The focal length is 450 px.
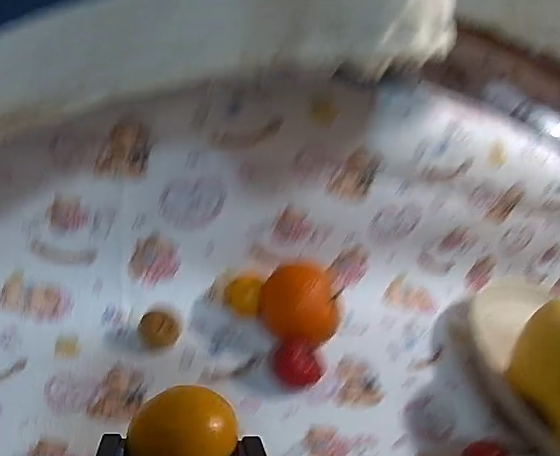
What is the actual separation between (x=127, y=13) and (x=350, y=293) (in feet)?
0.76

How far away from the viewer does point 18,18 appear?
0.14 metres

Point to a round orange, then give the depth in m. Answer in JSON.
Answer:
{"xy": [299, 302], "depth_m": 0.240}

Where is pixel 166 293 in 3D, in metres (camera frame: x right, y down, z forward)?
(-0.070, 0.040, 0.269)

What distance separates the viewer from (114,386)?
0.672ft

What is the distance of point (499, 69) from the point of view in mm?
407

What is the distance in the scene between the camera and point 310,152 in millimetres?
253

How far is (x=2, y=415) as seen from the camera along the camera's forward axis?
0.17m

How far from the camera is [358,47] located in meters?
0.14

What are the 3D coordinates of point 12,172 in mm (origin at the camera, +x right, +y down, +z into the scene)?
(-136, -36, 205)

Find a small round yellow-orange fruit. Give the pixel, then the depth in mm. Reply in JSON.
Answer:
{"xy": [182, 435], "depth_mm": 99}

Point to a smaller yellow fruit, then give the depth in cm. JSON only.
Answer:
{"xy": [244, 294], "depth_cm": 26.4}

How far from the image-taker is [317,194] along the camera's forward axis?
26.9 centimetres

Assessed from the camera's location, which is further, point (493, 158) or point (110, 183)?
point (493, 158)

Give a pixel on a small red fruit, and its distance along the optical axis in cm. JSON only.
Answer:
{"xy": [297, 362], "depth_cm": 22.2}

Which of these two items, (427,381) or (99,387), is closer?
(99,387)

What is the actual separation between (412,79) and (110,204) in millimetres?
212

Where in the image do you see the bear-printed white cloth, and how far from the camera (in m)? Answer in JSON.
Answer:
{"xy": [4, 371], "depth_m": 0.195}

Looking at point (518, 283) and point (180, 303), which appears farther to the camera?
point (518, 283)

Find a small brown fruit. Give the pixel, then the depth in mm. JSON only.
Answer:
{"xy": [158, 329], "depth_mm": 228}

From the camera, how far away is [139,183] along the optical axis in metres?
0.24

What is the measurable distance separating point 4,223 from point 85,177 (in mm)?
55

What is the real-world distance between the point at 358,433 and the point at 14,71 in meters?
0.23
